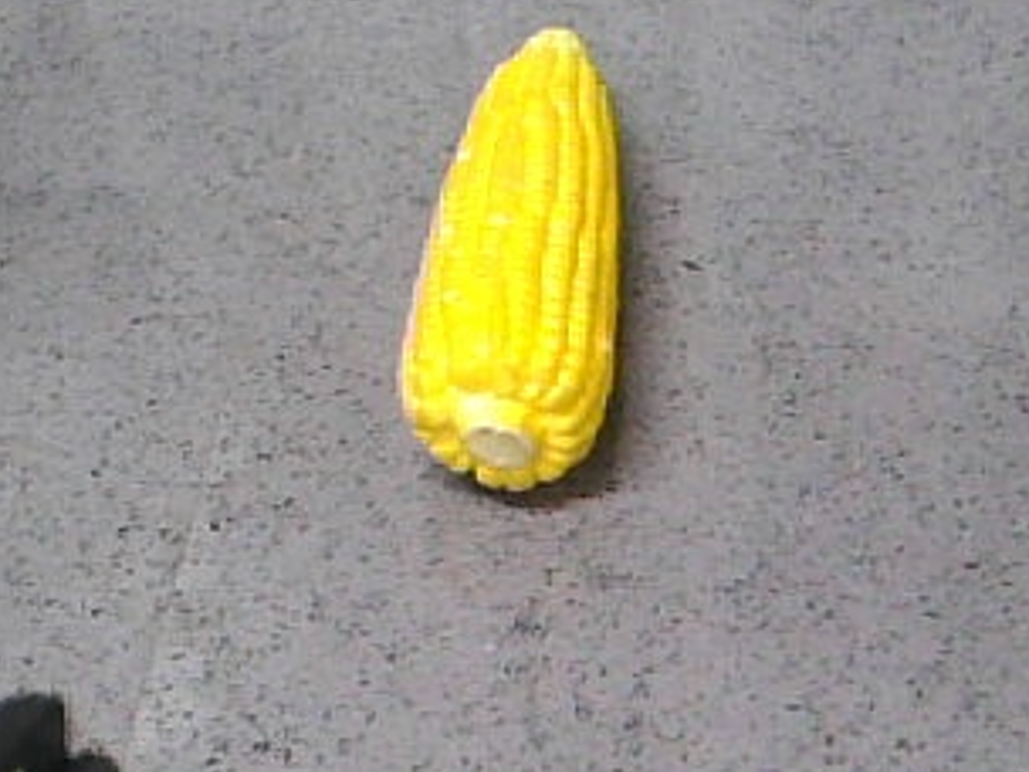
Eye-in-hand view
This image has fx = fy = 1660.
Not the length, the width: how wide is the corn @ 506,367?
4.9 cm
